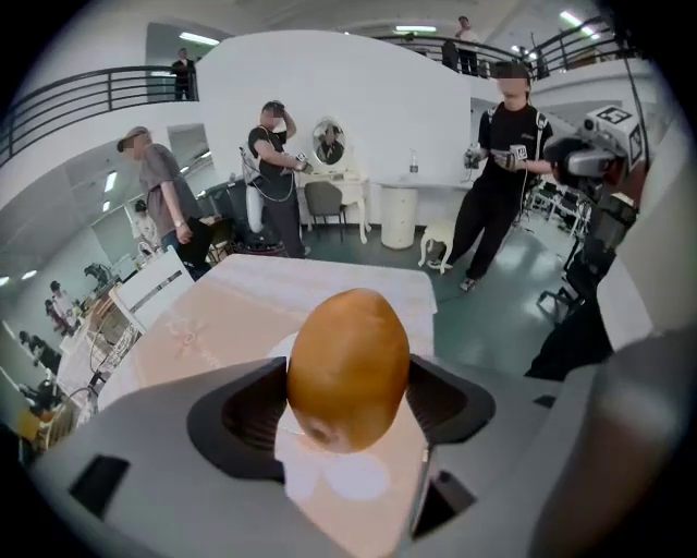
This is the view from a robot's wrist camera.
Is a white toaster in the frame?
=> No
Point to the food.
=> <350, 368>
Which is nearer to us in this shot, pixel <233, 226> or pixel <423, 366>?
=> Pixel <423, 366>
